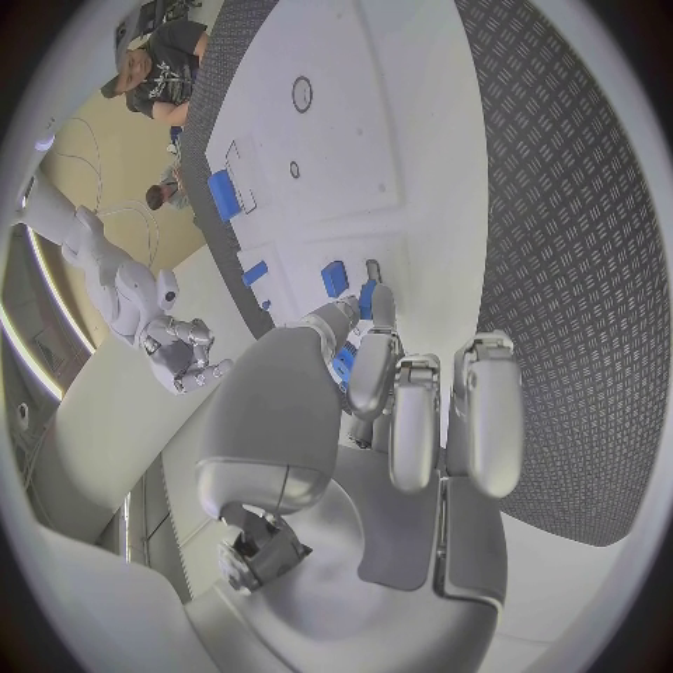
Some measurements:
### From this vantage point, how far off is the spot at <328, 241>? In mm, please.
156 mm

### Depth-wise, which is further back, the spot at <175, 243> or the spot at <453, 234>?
The spot at <175, 243>

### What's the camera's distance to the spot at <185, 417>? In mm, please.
1154 mm

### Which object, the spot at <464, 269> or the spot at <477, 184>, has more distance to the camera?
The spot at <464, 269>

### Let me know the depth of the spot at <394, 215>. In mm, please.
106 mm

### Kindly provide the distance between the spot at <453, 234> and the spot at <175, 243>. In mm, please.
2826 mm

